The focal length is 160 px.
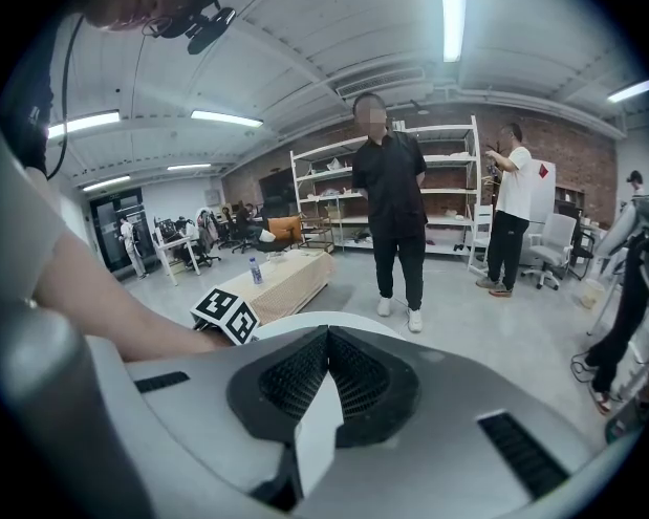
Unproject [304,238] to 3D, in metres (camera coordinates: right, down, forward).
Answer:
(-0.438, -0.460, 3.451)

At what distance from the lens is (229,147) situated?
3.46 m

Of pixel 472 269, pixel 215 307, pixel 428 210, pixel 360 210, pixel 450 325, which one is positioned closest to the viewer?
pixel 215 307

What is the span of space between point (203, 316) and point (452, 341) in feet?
4.64

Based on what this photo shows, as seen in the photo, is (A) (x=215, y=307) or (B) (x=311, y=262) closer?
(A) (x=215, y=307)

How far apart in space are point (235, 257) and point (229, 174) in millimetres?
3885

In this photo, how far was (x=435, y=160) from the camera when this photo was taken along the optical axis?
160.2 cm

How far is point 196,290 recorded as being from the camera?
2.29 m

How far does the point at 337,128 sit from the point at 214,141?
9.759 feet

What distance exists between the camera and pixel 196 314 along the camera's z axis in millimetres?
202

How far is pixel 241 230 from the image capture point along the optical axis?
4070 millimetres

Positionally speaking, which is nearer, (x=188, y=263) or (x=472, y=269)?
(x=472, y=269)

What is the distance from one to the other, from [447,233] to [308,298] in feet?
8.35

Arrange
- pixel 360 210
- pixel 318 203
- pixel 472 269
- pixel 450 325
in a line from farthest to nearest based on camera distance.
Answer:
pixel 318 203
pixel 360 210
pixel 472 269
pixel 450 325

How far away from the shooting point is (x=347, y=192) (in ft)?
8.54

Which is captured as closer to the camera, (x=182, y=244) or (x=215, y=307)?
(x=215, y=307)

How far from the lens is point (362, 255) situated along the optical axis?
263.3 cm

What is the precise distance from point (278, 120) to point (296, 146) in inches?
30.88

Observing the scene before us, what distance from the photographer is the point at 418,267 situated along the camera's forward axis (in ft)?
3.39

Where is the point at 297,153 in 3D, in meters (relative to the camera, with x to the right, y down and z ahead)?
(-0.666, -2.518, 3.329)

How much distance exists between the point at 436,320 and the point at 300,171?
12.118ft

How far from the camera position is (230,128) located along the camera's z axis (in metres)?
2.50

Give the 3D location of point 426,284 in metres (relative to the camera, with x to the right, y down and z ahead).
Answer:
(1.144, 0.293, 1.599)
